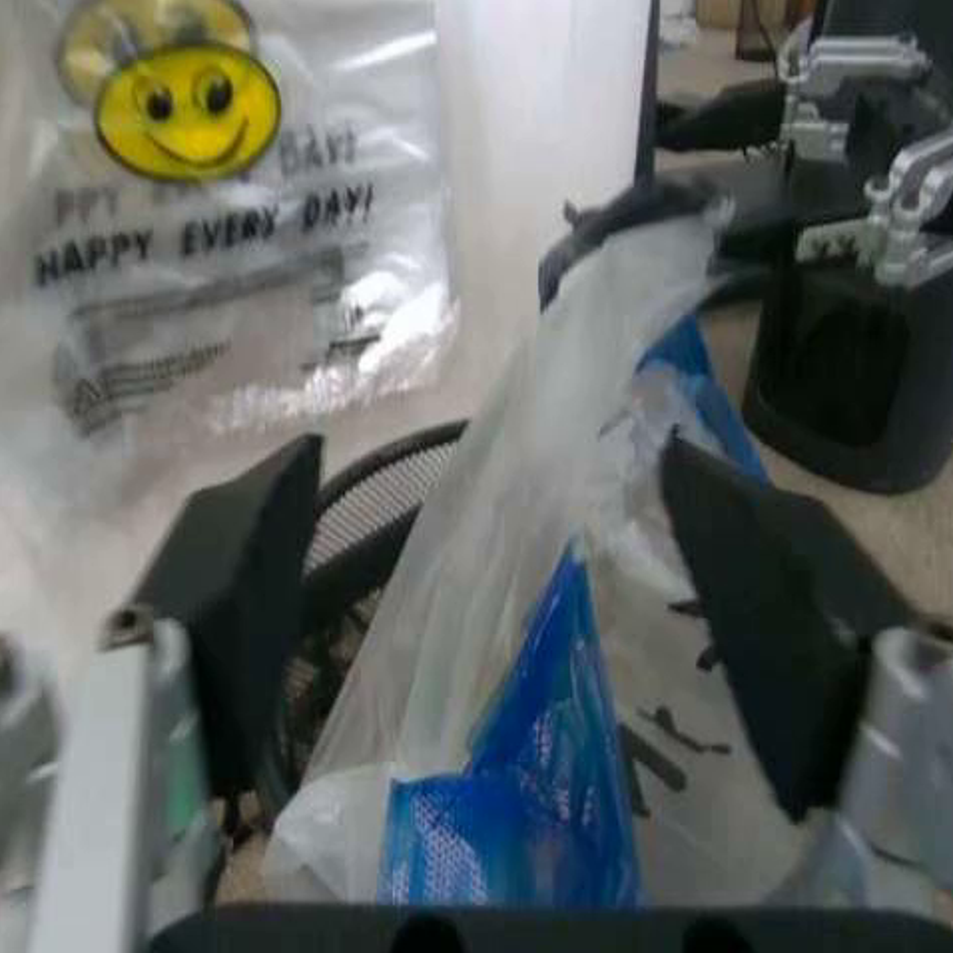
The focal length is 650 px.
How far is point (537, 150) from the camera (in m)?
0.617
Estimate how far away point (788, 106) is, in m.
0.322
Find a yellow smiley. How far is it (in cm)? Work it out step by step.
Pixel: (190, 114)
Edges: (96, 112), (280, 112)
Size in pixels = 280 − 96 = 184 px
True size ≈ 10.4 cm
Depth = focal length × true size / size in pixels = 650 × 10.4 / 184 = 36.7 cm
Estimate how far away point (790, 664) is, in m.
0.096
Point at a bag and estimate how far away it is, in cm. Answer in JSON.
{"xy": [186, 190], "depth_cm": 39.4}
